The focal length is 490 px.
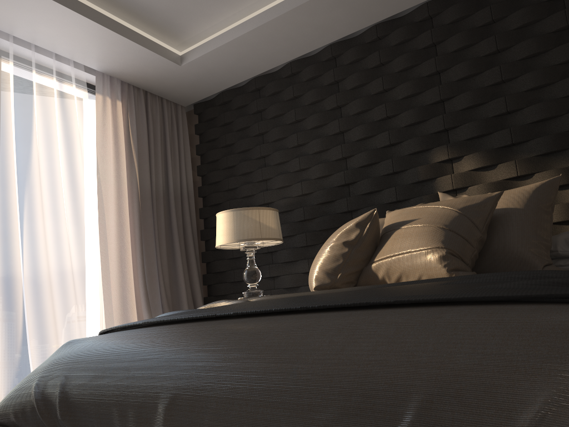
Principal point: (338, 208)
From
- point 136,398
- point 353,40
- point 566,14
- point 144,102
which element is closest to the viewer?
point 136,398

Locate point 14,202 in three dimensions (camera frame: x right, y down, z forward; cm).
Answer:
(-202, -4, 305)

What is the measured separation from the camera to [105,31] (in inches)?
129

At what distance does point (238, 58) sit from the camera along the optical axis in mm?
3821

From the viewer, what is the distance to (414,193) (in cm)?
326

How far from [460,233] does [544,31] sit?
1.56 metres

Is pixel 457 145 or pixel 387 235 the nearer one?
pixel 387 235

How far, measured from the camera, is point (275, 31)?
3498mm

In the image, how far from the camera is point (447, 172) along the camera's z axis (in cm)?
315

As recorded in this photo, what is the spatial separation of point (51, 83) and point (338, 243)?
257cm

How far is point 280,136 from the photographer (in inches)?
155

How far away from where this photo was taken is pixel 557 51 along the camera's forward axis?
2806mm

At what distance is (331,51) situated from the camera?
372cm

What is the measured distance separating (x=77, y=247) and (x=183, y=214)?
1.05 metres

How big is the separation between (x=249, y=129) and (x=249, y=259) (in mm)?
1328

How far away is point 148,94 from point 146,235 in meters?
1.26

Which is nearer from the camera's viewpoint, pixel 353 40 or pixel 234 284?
pixel 353 40

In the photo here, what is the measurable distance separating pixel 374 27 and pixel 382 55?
0.75 feet

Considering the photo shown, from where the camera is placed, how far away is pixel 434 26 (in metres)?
3.30

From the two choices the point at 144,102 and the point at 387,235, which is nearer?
the point at 387,235

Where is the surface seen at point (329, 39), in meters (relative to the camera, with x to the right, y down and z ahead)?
(-0.06, -1.27, 3.67)

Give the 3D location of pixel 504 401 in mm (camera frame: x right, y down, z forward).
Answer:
(253, 294, 744)

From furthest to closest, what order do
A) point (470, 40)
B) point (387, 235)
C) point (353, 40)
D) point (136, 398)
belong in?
1. point (353, 40)
2. point (470, 40)
3. point (387, 235)
4. point (136, 398)
